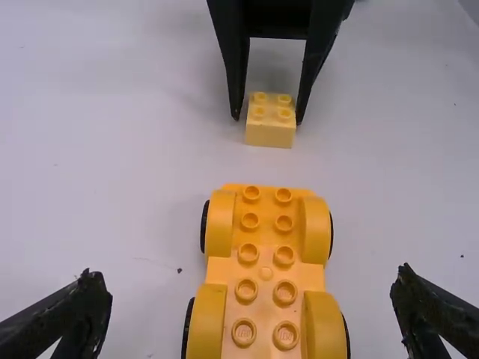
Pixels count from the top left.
Along the approach direction, how far is the yellow block seen at x=272, y=116 past the fingertips?
Around 124 mm to go.
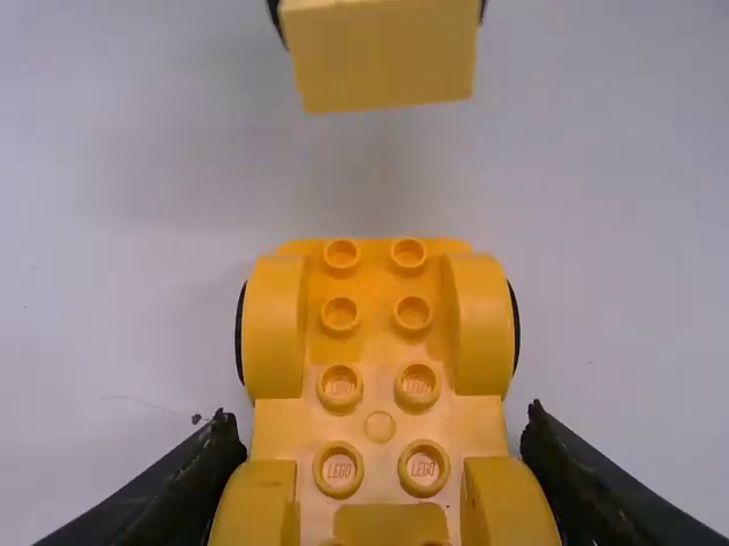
Along the approach direction, how far is the yellow block seen at x=366, y=54 past the fingertips?
Around 24 mm to go.
